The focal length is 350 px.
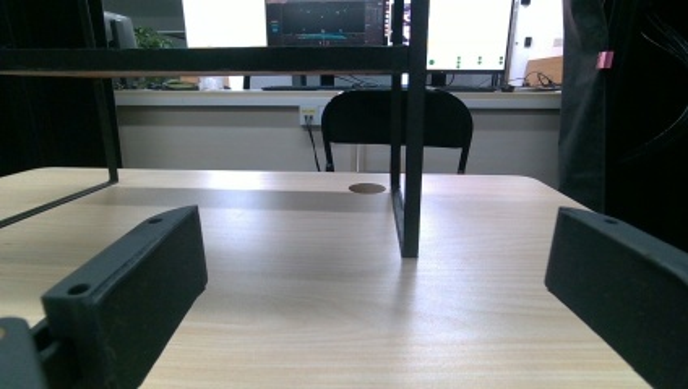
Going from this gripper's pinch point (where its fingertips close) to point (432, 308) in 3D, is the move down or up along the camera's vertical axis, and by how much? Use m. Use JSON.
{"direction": "down", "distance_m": 0.065}

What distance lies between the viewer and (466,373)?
16.9cm

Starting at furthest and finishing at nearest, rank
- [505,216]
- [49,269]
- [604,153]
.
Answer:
[604,153]
[505,216]
[49,269]

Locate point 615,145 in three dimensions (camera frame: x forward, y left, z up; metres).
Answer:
(1.160, -0.902, 0.162)

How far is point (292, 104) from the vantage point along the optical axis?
1525mm

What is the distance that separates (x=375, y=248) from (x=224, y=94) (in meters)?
1.43

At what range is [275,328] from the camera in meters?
0.20

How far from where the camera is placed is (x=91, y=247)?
1.026 ft

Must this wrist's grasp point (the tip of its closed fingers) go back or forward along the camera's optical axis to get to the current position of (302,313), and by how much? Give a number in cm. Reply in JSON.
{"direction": "forward", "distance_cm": 10.4}

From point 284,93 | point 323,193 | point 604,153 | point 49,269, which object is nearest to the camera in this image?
point 49,269

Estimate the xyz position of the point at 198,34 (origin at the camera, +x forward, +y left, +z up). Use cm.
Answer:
(363.2, 149.3, 164.8)

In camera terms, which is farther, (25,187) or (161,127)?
(161,127)

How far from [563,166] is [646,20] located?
19.31 inches

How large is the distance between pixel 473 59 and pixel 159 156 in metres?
1.55

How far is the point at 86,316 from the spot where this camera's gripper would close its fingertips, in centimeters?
7.7

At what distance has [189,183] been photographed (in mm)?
506

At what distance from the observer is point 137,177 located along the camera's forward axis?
54.2 centimetres

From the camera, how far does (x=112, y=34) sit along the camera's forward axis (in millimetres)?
1792

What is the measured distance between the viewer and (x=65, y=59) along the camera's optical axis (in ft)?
0.85

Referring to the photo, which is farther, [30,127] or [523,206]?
[30,127]

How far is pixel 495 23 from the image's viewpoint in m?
1.63

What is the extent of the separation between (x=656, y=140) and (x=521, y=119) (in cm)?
45.6

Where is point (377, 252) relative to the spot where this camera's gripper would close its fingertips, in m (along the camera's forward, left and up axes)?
(0.186, -0.020, -0.042)

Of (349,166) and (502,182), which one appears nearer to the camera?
(502,182)

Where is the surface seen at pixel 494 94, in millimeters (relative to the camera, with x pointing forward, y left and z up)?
(1419, -608, 401)

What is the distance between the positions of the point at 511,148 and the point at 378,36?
84.1cm

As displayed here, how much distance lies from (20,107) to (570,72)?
6.366 ft
